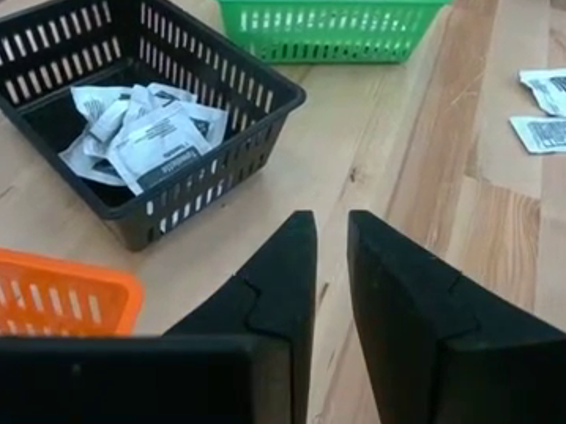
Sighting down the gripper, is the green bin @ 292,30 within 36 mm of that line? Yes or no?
Yes

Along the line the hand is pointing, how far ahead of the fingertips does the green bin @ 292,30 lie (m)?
0.240 m in the pointing direction.

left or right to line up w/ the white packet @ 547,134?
I'm going with right.

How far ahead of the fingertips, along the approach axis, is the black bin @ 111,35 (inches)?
9.2 in along the approach axis.

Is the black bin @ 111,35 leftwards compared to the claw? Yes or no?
Yes

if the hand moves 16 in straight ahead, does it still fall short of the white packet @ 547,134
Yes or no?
No

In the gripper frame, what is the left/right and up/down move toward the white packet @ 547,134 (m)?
You'd move 0.156 m to the right and 0.048 m down.

